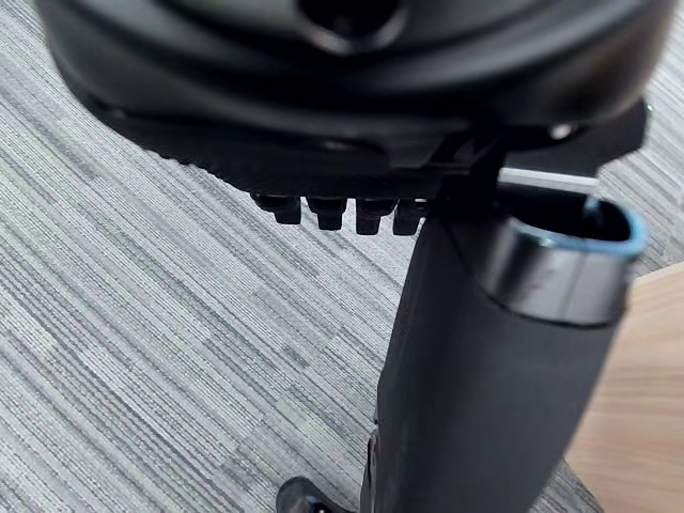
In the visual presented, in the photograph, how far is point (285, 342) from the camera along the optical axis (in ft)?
1.674

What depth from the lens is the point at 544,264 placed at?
4.0cm

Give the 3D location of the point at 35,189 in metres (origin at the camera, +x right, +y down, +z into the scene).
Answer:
(-0.504, -0.132, 0.496)

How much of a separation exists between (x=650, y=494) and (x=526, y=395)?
1.796ft

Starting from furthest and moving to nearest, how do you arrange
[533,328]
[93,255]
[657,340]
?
1. [93,255]
2. [657,340]
3. [533,328]

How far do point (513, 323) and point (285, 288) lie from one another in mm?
516

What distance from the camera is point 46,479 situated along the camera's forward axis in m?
0.388

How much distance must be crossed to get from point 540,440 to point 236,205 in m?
0.591

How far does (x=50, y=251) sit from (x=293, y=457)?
474mm

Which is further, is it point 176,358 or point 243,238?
point 243,238

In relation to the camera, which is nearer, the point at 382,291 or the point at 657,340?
the point at 657,340

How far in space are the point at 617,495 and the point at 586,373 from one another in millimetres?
595

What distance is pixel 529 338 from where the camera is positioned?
0.042 metres

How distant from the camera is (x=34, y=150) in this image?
51.5 cm

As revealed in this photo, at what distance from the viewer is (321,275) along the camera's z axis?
56.2 cm

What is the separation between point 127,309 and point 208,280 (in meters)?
0.117

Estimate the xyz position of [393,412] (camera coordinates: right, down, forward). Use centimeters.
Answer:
(0.8, 2.8, 6.3)

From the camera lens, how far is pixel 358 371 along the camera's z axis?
52.2cm

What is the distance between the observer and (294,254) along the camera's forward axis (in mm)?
563

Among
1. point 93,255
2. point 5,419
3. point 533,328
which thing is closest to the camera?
point 533,328

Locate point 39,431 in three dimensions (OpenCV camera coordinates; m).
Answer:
(-0.408, 0.204, 0.402)

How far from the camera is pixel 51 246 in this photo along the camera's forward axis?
0.477m
